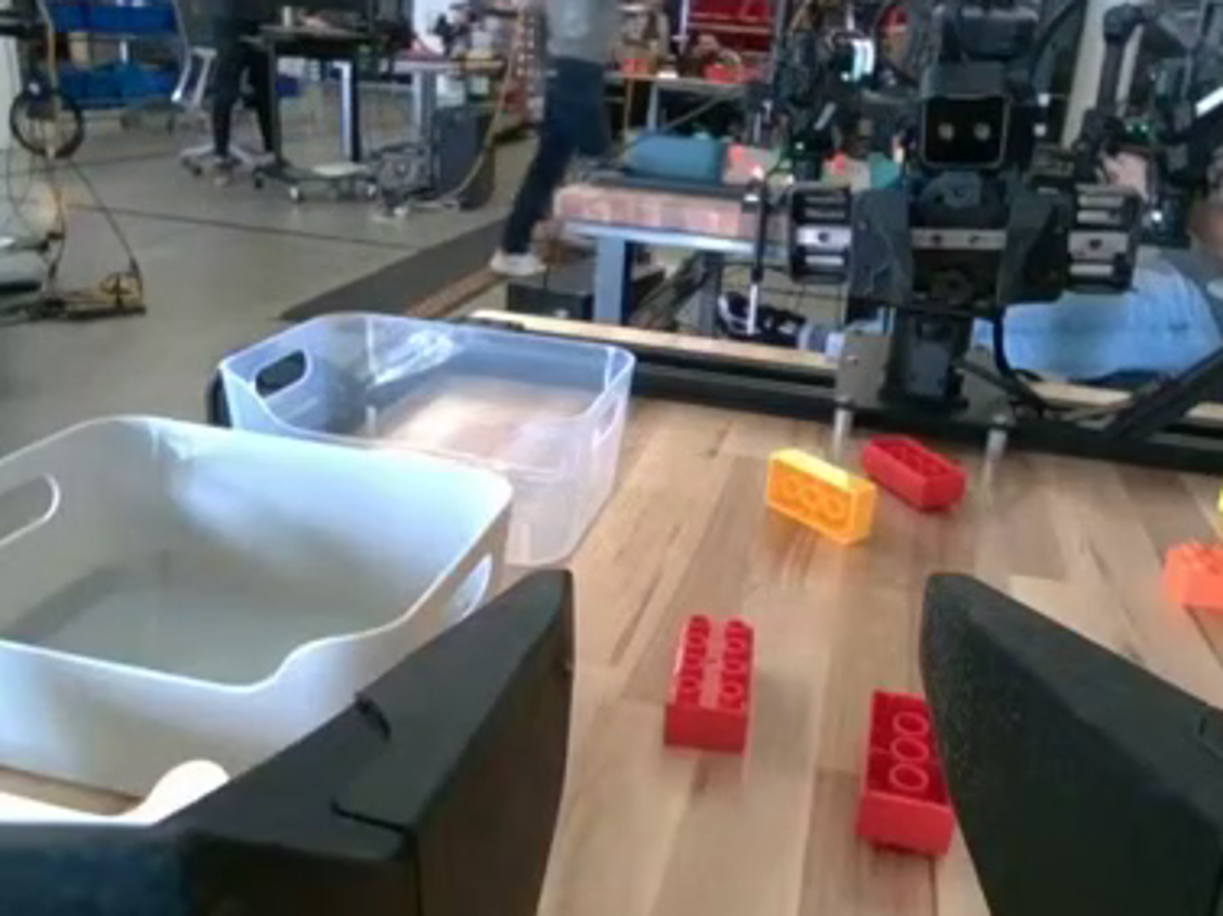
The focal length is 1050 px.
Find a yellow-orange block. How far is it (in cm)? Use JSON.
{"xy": [816, 493], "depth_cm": 59.2}
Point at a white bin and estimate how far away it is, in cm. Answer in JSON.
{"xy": [156, 590], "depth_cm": 46.1}
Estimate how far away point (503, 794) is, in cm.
7.4
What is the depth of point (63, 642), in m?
0.422
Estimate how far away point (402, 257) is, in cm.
463.9
